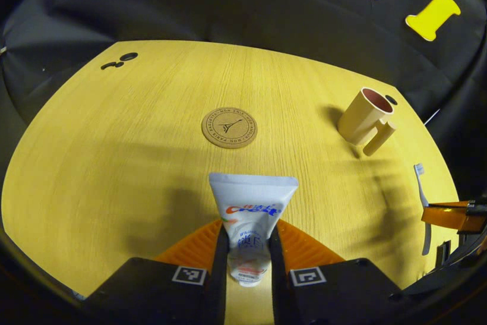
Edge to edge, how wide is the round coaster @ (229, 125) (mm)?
89

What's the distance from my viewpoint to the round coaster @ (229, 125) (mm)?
308

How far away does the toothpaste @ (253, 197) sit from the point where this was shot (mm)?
95

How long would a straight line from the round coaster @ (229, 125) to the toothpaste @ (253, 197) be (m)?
0.223

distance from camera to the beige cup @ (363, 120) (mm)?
289

